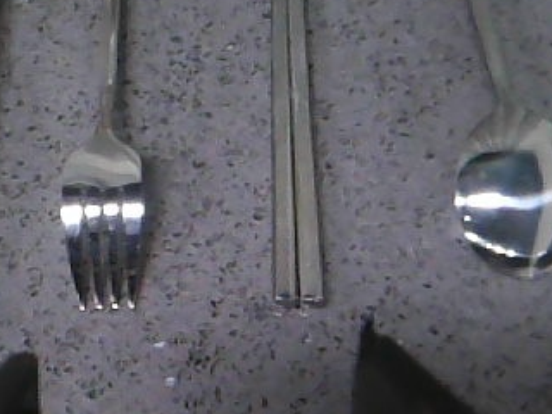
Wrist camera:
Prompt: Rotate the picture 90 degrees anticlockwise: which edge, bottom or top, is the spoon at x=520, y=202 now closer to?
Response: top

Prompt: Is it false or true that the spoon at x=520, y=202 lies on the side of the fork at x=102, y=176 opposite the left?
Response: true

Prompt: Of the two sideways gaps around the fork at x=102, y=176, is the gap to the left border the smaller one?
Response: yes

